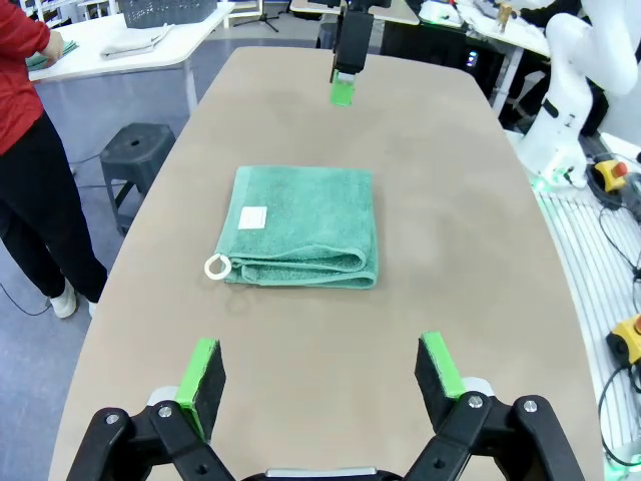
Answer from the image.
Query: Find the true width of the green towel @ (299,226). (Unit: cm) Roughly is fine.
Result: 18 cm.
Query: Find the depth of the green towel @ (299,226). (Unit: cm) Roughly is fine.
Result: 43 cm.
